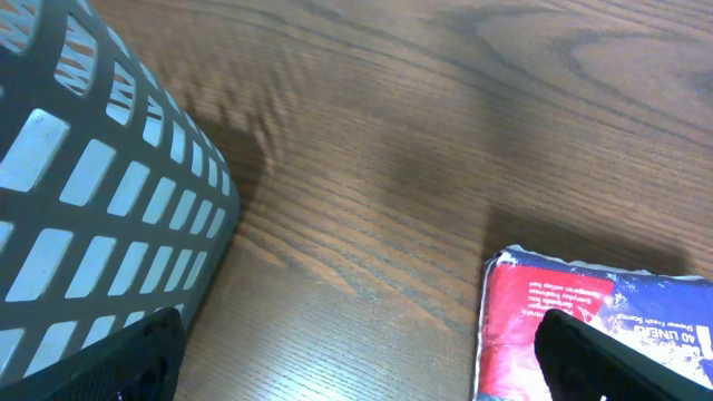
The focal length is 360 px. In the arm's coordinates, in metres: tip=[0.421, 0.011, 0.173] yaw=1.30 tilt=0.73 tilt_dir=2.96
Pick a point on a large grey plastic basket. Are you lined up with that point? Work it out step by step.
Large grey plastic basket: pixel (119, 207)
Where the gripper would land if lowered vertically: (377, 311)
Gap right in the image: about -0.104 m
Gap up in the image: about 0.045 m
Image right, in the arm's axes = (cos(yaw), sin(yaw)) = (cos(1.30), sin(1.30)) = (0.267, 0.964)
Image up, in the arm's axes = (-sin(yaw), cos(yaw)) = (-0.964, 0.267)
Move = gap right * image right + gap up * image up = -0.104 * (0.267, 0.964) + 0.045 * (-0.964, 0.267) = (-0.071, -0.088) m
New position = tip + move = (0.421, 0.011) + (-0.071, -0.088) = (0.350, -0.077) m
Length of the move = sqrt((-0.071)^2 + (-0.088)^2) = 0.113 m
Lined up (within 0.02 m)? 0.113 >= 0.02, so no
